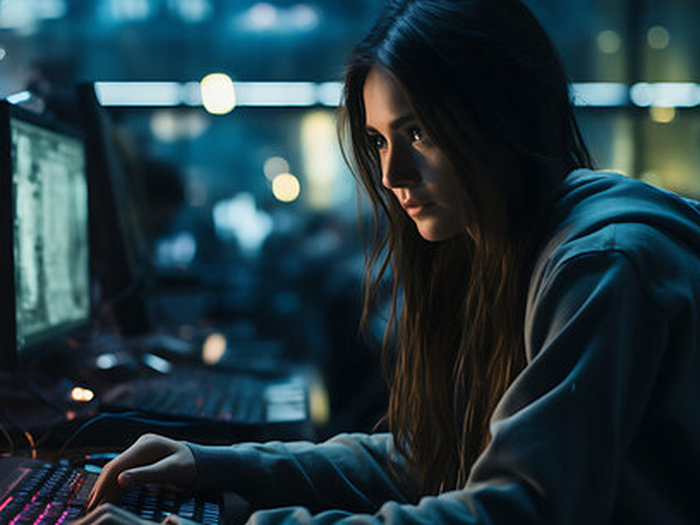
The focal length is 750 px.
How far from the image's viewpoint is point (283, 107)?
481 cm

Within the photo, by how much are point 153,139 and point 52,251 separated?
13.1 feet

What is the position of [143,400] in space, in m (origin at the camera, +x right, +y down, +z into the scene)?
(-0.32, 0.22, 1.15)

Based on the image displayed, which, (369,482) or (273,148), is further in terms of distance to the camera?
(273,148)

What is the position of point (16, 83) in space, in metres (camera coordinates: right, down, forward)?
(-0.71, -0.38, 1.55)

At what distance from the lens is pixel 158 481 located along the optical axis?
2.56ft

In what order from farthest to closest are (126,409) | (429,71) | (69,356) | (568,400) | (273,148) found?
(273,148) → (69,356) → (126,409) → (429,71) → (568,400)

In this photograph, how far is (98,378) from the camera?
1414 millimetres

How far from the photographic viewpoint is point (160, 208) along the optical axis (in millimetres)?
3080

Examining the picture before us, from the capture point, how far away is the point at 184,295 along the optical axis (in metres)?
2.60

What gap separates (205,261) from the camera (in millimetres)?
4600

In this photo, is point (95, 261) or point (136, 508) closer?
point (136, 508)

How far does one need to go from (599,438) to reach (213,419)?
0.60 m

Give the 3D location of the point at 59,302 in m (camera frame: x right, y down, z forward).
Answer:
(-0.52, 0.07, 1.30)

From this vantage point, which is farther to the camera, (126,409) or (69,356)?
(69,356)

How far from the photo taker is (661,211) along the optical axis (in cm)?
76

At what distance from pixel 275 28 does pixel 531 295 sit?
466 centimetres

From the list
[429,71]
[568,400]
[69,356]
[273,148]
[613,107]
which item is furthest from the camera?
[273,148]

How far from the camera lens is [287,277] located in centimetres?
552

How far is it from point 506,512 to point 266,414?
62 centimetres

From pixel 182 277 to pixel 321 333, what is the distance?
57.3 inches

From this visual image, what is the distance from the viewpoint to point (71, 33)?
16.1 feet

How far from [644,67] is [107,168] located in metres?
4.49
